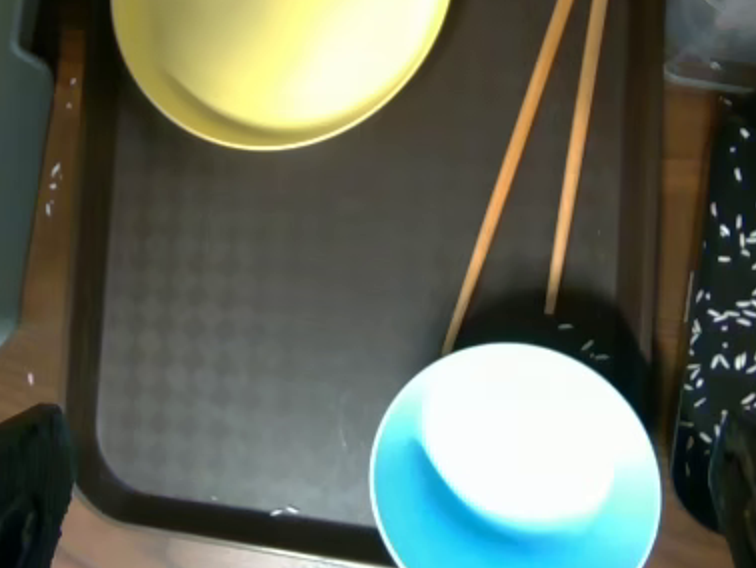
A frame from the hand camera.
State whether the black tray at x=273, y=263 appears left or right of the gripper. left
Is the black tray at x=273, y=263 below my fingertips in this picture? no
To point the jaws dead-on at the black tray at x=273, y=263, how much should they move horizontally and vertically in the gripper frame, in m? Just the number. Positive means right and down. -0.060, 0.089
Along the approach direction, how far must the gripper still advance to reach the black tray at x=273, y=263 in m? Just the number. 0.233
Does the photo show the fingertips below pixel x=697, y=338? yes
